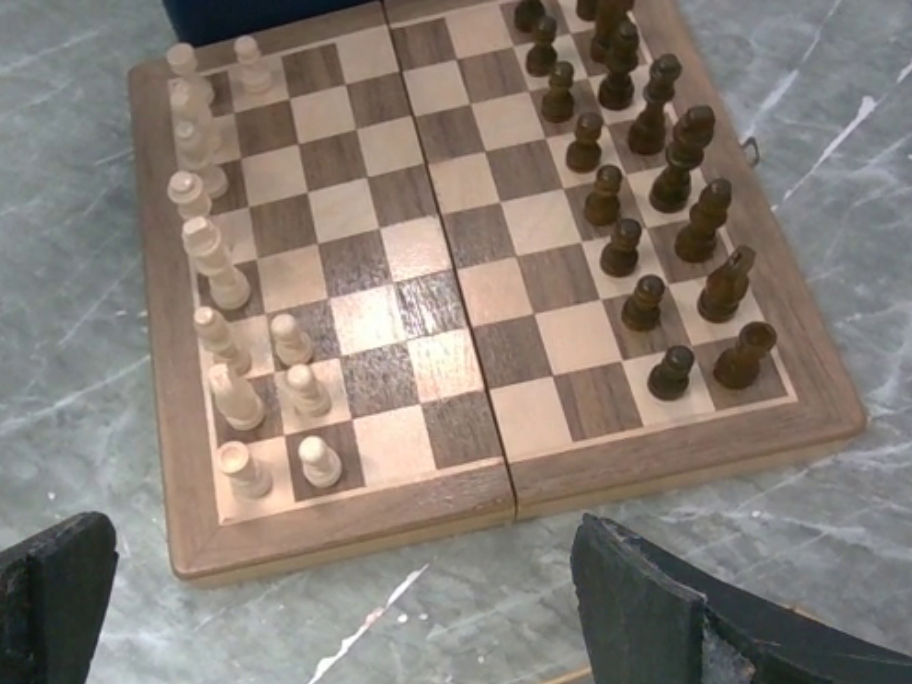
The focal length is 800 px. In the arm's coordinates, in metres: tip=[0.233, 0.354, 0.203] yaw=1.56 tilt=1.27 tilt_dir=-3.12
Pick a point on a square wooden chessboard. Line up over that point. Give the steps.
Square wooden chessboard: pixel (398, 212)
Where the gripper would land: (415, 666)
Offset right in the picture ~ -0.001 m
Offset up in the picture ~ 0.204 m
Picture right, in the arm's axes = (cos(yaw), sin(yaw)) = (cos(1.56), sin(1.56)) = (0.011, 1.000)
Picture up, in the arm's axes = (-sin(yaw), cos(yaw)) = (-1.000, 0.011)
Move = offset right * picture right + offset up * picture up = -0.001 * (0.011, 1.000) + 0.204 * (-1.000, 0.011) = (-0.204, 0.001) m
Target = tip + move = (0.233, 0.354) + (-0.204, 0.001) = (0.029, 0.355) m
Length of the move = sqrt((-0.204)**2 + 0.001**2) = 0.204 m
Lined up already (within 0.02 m)? 0.204 >= 0.02, so no
